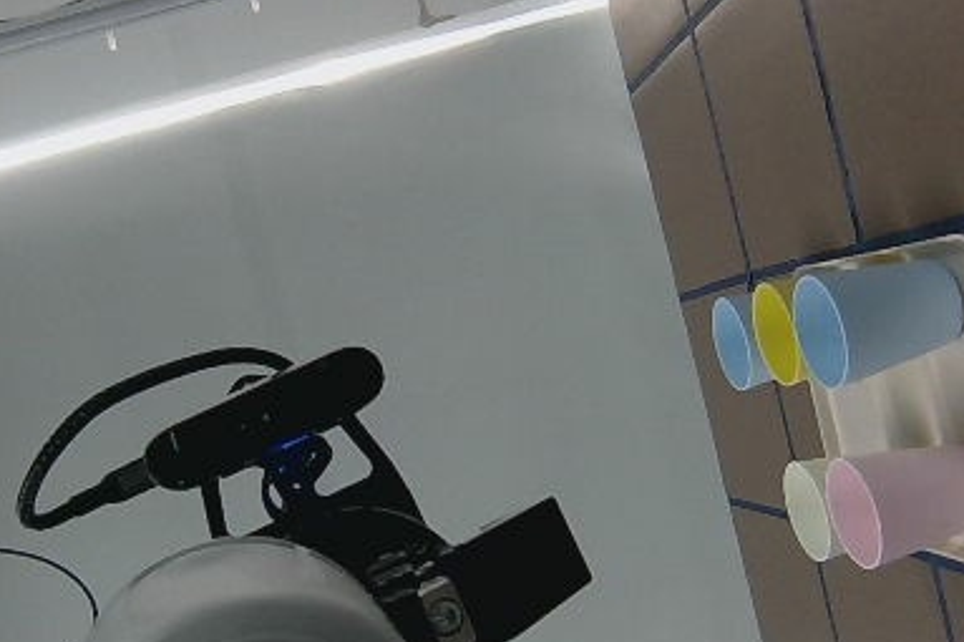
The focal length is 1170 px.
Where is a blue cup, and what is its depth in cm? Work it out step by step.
Pixel: (872, 318)
Endpoints: (866, 267), (895, 366)
Size in the image = sqrt((895 - 866)^2 + (366 - 267)^2) = 103 px
Physical size ≈ 6.6 cm
Depth = focal length * physical size / size in the image = 1170 * 6.6 / 103 = 75.0 cm
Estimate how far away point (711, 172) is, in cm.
112.7
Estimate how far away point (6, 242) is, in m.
2.615
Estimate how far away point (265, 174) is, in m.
2.597
